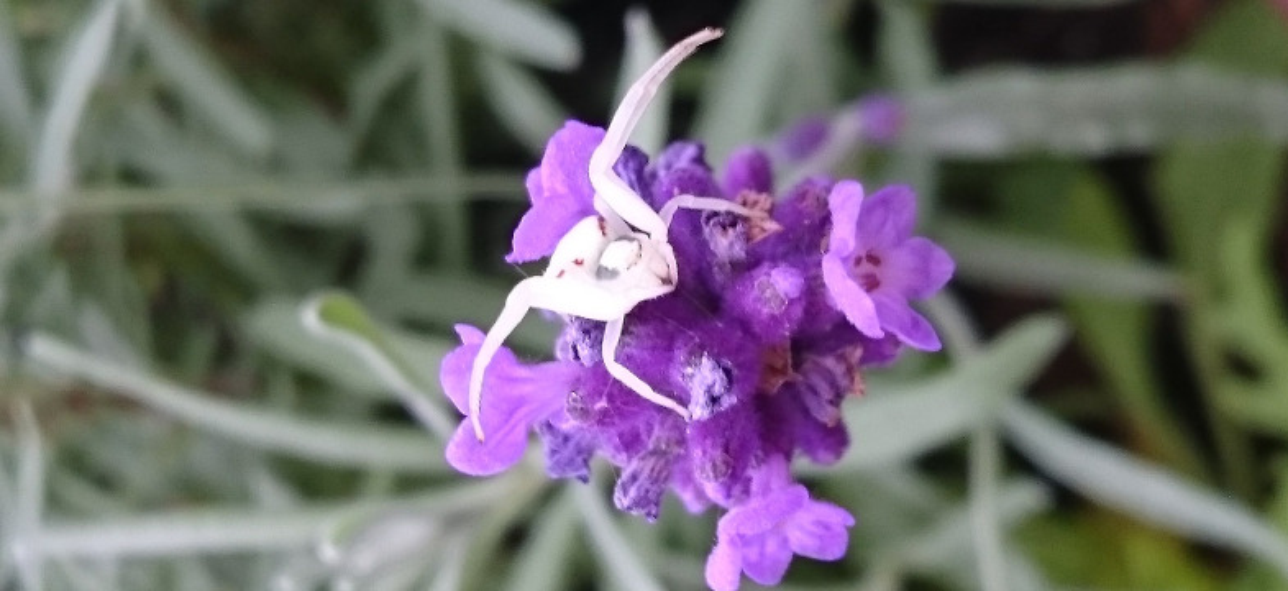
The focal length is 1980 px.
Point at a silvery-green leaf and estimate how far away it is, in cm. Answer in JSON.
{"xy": [245, 416], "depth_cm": 14.3}
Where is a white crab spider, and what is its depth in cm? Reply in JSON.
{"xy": [607, 248], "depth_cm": 8.8}
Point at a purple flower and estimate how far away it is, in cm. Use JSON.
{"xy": [881, 263], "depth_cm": 10.0}
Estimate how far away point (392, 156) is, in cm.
17.4
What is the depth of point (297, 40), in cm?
17.7
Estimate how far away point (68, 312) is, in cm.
15.8
